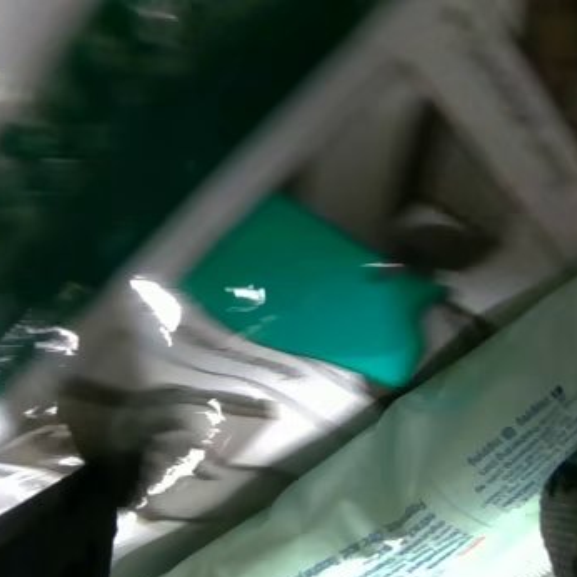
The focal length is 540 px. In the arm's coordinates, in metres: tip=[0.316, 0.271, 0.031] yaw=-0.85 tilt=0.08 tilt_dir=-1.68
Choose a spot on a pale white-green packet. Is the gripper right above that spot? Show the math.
Pale white-green packet: pixel (416, 502)
Where the gripper would land: (323, 492)
Gap right in the picture ~ 0.014 m
Gap up in the picture ~ 0.007 m
Picture right, in the arm's axes = (cos(yaw), sin(yaw)) = (cos(-0.85), sin(-0.85)) = (0.660, -0.751)
Picture up, in the arm's axes = (-sin(yaw), cos(yaw)) = (0.751, 0.660)
Move = gap right * picture right + gap up * picture up = 0.014 * (0.660, -0.751) + 0.007 * (0.751, 0.660) = (0.014, -0.006) m
Goal = tip + move = (0.316, 0.271) + (0.014, -0.006) = (0.330, 0.265) m
Length of the move = sqrt(0.014**2 + (-0.006)**2) = 0.015 m
Lined up (within 0.02 m)? 0.015 < 0.02, so yes
